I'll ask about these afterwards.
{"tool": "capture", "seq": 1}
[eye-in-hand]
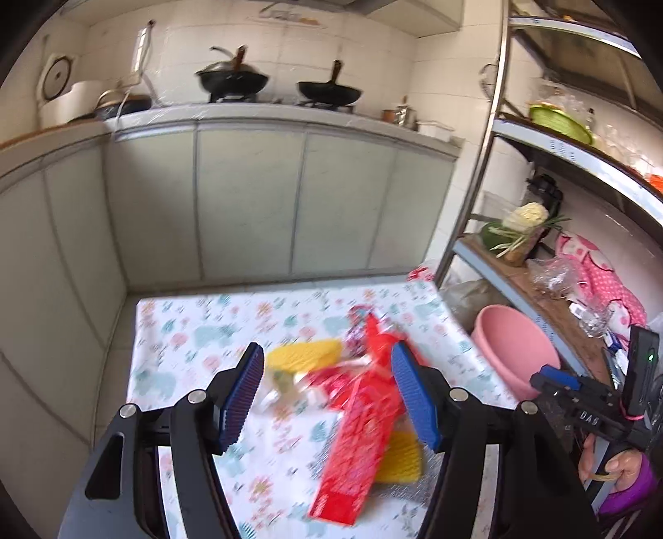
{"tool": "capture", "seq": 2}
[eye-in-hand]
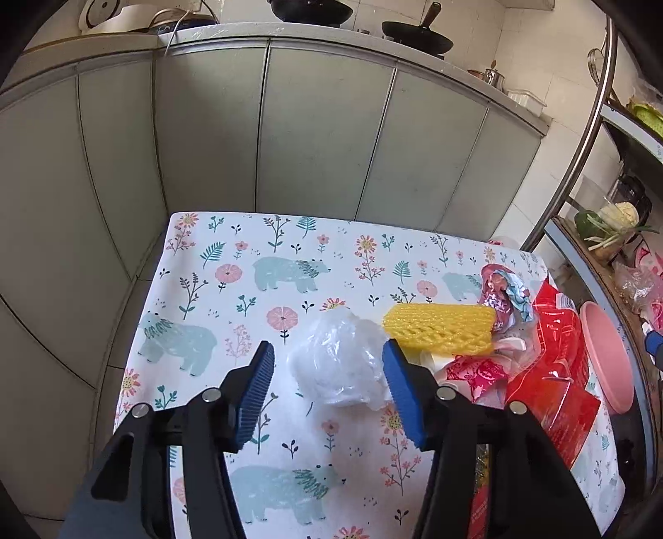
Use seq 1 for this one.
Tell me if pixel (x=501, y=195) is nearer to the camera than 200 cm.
Yes
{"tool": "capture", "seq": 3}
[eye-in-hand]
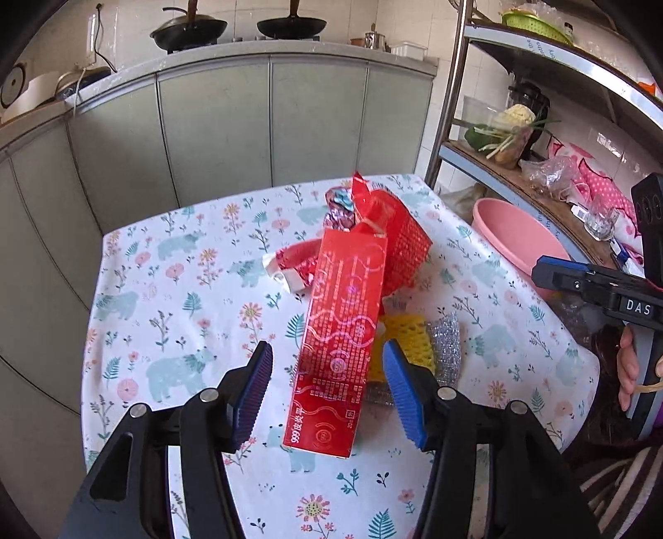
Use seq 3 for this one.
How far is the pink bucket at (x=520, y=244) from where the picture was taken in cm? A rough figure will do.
43 cm
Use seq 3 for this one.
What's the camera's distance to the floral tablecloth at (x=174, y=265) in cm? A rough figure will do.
24 cm
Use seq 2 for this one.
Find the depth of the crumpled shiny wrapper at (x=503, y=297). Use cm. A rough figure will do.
19 cm
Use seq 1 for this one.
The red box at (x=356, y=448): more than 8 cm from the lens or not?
Yes
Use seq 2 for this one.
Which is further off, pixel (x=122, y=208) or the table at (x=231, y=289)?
Pixel (x=122, y=208)
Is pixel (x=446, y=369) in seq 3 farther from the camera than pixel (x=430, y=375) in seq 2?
Yes
